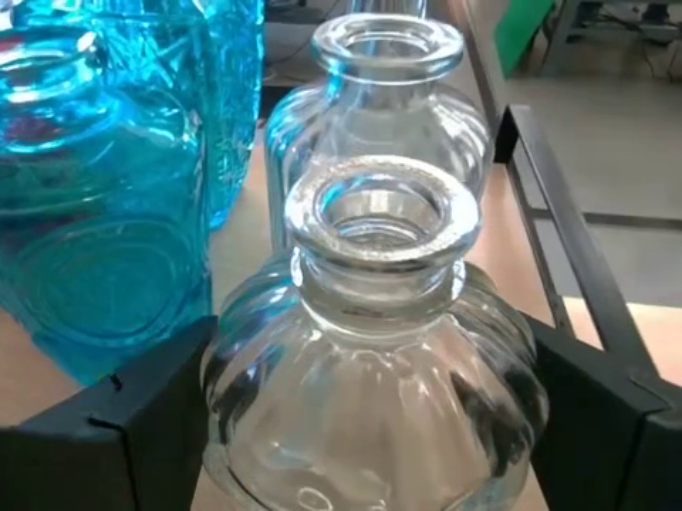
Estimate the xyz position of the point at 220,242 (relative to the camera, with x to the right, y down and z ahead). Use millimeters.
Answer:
(-52, -6, 198)

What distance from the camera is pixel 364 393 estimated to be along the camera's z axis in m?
0.068

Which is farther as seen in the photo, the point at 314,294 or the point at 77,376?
the point at 77,376

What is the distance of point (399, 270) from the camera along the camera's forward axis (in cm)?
6.5

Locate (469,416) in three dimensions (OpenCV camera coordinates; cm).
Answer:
(1.9, 2.4, 6.9)

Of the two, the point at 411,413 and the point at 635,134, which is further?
the point at 635,134

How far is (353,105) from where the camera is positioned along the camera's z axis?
0.100 meters

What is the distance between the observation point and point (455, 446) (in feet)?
0.226

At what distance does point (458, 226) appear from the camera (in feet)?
0.222

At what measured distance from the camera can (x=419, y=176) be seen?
7.1cm

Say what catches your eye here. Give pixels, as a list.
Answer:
- clear ribbed vase [374, 361]

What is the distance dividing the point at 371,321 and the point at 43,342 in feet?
0.335

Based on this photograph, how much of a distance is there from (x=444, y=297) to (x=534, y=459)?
4.2 centimetres

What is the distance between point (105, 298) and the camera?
108mm

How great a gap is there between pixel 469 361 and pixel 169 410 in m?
0.048

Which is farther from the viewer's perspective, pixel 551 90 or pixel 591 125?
pixel 551 90

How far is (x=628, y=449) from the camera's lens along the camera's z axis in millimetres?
67

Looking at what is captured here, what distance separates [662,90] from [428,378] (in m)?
3.627
